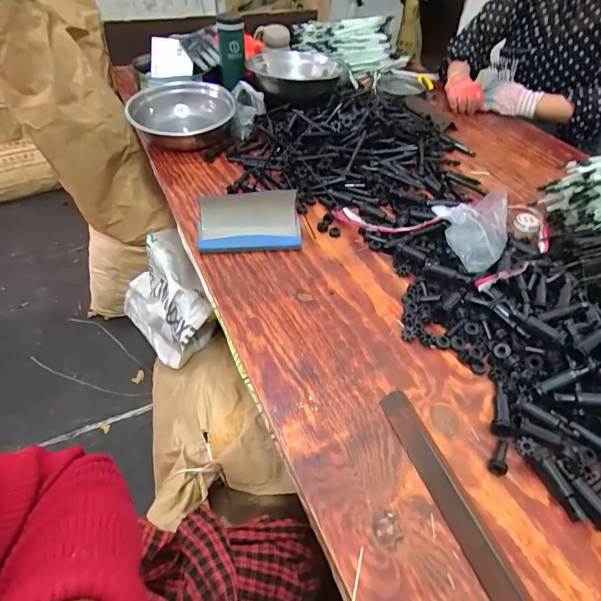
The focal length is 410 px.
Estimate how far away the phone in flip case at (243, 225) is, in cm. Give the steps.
Endpoints: (197, 225), (298, 221)
Actual size ~ 16.3 cm
Size in the image = sqrt((298 - 197)**2 + (225 - 221)**2) = 101 px
Depth = focal length * actual size / size in the image = 410 * 16.3 / 101 = 66.2 cm
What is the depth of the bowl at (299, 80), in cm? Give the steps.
Endpoints: (246, 65), (341, 77)
Actual size ~ 21.7 cm
Size in the image = sqrt((341 - 246)**2 + (77 - 65)**2) = 96 px
Depth = focal length * actual size / size in the image = 410 * 21.7 / 96 = 92.7 cm
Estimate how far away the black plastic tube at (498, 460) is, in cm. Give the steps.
Endpoints: (498, 439), (498, 476)
Actual size ~ 4.0 cm
Size in the image = 476 - 439 = 37 px
Depth = focal length * actual size / size in the image = 410 * 4.0 / 37 = 44.3 cm
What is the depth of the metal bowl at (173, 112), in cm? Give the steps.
Endpoints: (125, 114), (234, 105)
Actual size ~ 24.1 cm
Size in the image = sqrt((234 - 125)**2 + (114 - 105)**2) = 109 px
Depth = focal length * actual size / size in the image = 410 * 24.1 / 109 = 90.7 cm
